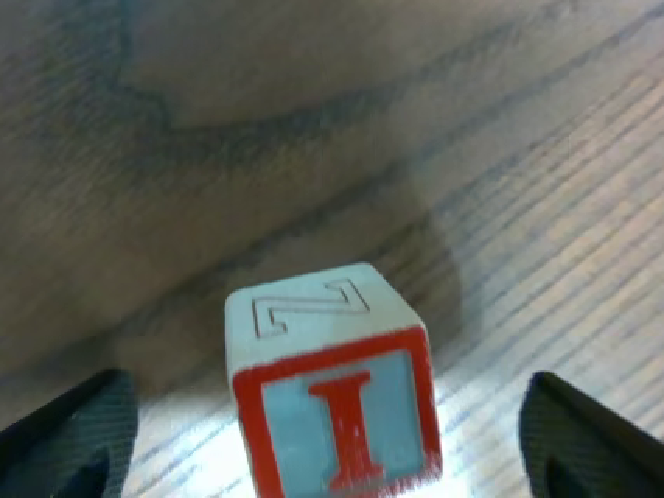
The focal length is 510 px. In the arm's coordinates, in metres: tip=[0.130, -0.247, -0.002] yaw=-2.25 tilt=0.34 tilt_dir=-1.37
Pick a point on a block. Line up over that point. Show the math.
Block: at (328, 355)
Spot straight below the gripper: (318, 397)
Error right in the picture ≈ -0.004 m
Error up in the picture ≈ 0.019 m
Picture right, in the arm's axes = (cos(yaw), sin(yaw)) = (cos(-2.25), sin(-2.25)) = (-0.628, -0.778)
Picture up, in the arm's axes = (-sin(yaw), cos(yaw)) = (0.778, -0.628)
Move = error right × picture right + error up × picture up = -0.004 × (-0.628, -0.778) + 0.019 × (0.778, -0.628) = (0.017, -0.009) m
Target = tip + move = (0.130, -0.247) + (0.017, -0.009) = (0.147, -0.256) m
Length of the move = √(0.017² + (-0.009)²) = 0.019 m
Already lined up (within 0.02 m)? 0.019 < 0.02, so yes
